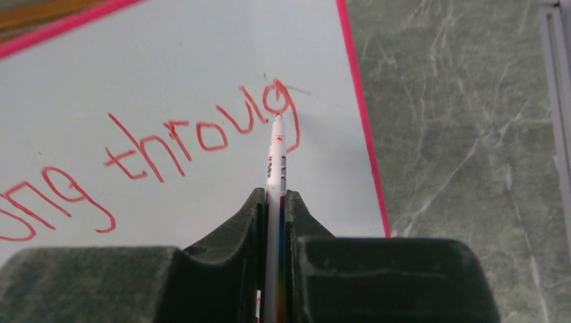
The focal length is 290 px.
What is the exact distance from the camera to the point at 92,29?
0.155m

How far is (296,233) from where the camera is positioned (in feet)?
0.293

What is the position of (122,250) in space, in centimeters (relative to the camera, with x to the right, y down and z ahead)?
(-2.0, 1.1, 3.5)

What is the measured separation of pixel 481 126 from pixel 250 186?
322mm

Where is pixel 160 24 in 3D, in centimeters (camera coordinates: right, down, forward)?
(-7.2, -7.5, 16.1)

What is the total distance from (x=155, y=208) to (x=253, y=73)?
13.0 centimetres

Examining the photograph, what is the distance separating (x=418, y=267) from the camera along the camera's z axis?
0.033m

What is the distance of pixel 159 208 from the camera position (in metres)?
0.227

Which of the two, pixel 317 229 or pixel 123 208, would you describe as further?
pixel 123 208

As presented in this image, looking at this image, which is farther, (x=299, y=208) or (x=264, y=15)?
(x=264, y=15)

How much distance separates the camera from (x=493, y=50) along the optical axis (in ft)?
1.332

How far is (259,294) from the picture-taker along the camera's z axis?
10.6 centimetres

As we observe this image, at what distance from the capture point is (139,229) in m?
0.234

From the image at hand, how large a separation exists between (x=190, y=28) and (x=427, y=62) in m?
0.357

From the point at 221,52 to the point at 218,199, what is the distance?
0.114 m

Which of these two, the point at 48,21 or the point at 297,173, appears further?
the point at 48,21

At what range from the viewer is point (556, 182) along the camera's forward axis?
0.351 meters

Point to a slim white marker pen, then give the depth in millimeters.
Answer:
[276,158], 155 millimeters
